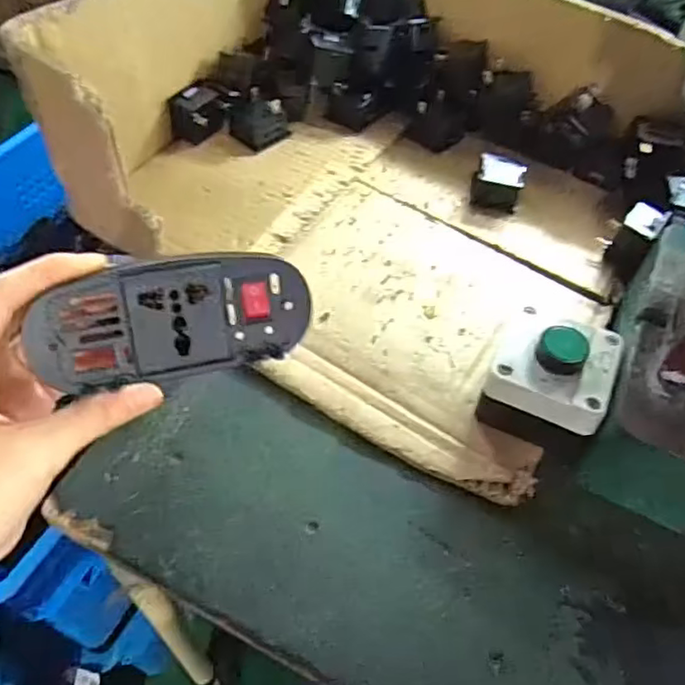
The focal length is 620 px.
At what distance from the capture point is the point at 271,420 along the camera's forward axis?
38.7 cm

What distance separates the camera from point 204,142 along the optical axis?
539 mm

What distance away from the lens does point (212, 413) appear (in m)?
0.386

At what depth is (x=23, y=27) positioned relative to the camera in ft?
1.254

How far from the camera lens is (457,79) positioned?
548mm

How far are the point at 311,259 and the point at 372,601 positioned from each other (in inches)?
9.57

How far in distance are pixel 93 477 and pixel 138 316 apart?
0.486 ft

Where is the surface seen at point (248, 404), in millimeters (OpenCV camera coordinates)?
(-60, 40, 392)

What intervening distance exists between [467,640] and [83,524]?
21.5 centimetres

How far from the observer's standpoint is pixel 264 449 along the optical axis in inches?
14.79

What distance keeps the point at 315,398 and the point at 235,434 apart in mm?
55

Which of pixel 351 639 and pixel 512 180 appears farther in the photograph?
pixel 512 180

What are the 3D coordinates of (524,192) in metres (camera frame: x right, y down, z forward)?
(0.155, -0.128, 0.526)

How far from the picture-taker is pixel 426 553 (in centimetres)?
34.6

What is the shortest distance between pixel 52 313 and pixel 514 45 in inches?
19.03

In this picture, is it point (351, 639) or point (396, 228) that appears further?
point (396, 228)

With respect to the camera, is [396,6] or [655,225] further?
[396,6]

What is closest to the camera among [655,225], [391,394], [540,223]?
[391,394]

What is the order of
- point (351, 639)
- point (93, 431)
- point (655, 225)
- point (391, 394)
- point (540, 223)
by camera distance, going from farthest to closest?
point (540, 223)
point (655, 225)
point (391, 394)
point (351, 639)
point (93, 431)

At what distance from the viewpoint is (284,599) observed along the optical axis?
12.77 inches

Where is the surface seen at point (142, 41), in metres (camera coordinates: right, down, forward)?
(-0.150, -0.226, 0.463)

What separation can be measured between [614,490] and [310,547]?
0.587ft

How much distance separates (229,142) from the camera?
538mm
